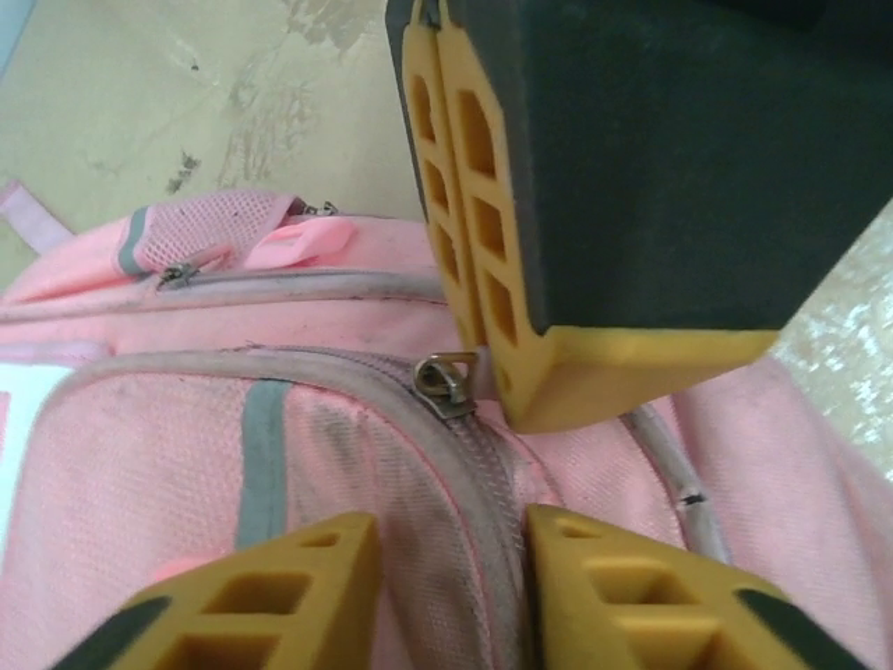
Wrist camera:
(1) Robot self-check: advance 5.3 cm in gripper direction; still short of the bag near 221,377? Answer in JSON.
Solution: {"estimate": false}
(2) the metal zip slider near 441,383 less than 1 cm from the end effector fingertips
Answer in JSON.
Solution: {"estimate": false}
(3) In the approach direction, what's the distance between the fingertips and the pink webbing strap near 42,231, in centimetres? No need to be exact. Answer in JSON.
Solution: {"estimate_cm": 32}
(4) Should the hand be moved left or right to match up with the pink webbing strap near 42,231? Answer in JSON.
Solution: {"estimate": "left"}
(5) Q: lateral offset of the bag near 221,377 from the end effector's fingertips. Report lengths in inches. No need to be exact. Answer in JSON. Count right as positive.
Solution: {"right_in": -2}
